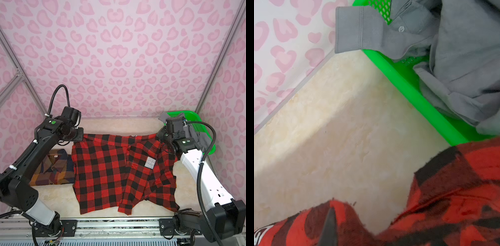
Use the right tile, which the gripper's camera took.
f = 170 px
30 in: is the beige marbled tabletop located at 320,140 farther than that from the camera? no
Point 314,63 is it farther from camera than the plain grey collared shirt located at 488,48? yes
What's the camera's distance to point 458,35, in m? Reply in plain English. Point 458,35 lies at roughly 0.288 m from the camera.
